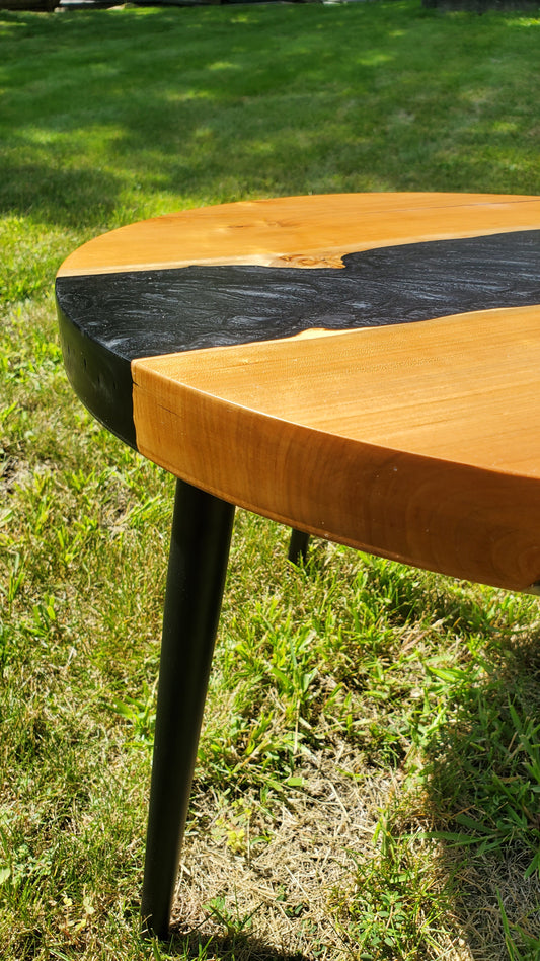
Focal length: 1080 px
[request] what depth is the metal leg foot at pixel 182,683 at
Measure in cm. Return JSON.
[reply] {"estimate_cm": 88.6}
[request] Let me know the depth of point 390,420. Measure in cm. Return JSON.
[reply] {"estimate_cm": 66.5}
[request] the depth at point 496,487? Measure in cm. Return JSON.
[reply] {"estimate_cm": 62.7}
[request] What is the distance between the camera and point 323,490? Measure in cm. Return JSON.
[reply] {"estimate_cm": 66.1}
